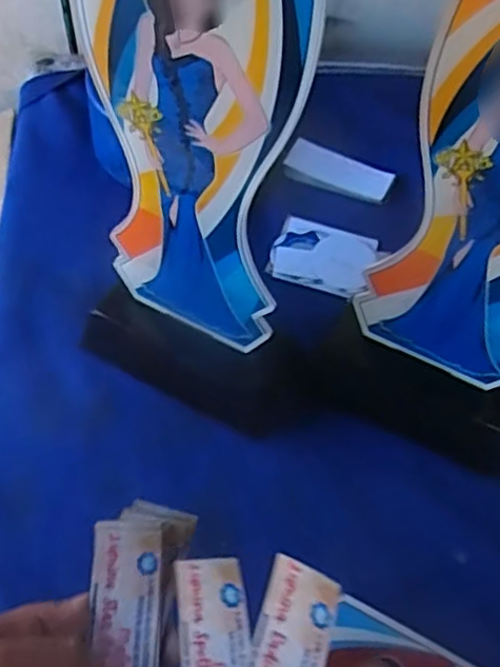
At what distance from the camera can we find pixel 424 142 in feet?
1.02

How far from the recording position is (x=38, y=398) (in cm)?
43.3

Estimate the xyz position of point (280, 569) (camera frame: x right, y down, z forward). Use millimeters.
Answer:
(12, 91, 262)

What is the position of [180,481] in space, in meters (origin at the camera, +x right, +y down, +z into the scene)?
(-0.041, 0.087, 0.401)

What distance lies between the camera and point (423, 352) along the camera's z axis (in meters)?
0.41

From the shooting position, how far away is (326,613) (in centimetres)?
24.9

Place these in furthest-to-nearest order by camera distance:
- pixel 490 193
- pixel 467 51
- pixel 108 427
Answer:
pixel 108 427 > pixel 490 193 > pixel 467 51

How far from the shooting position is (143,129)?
1.054 ft

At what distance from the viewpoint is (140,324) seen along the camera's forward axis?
44.6 centimetres

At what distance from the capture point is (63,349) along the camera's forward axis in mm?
452

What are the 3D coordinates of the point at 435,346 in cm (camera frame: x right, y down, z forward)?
(10.7, 0.8, 40.3)

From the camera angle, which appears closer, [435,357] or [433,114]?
[433,114]

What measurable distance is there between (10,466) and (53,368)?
0.07 m

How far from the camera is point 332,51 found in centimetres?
62.1

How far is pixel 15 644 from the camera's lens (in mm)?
256

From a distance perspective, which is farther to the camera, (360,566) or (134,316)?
(134,316)

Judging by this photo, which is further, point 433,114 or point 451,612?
point 451,612

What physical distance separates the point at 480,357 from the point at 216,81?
21.3 centimetres

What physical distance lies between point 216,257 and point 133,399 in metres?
0.12

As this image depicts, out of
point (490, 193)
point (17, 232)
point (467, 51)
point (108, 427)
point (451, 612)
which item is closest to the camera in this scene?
point (467, 51)

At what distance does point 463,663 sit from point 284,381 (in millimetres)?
188

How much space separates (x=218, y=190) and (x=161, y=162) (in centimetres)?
3.0

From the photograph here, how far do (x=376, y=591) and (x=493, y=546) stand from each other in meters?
0.08
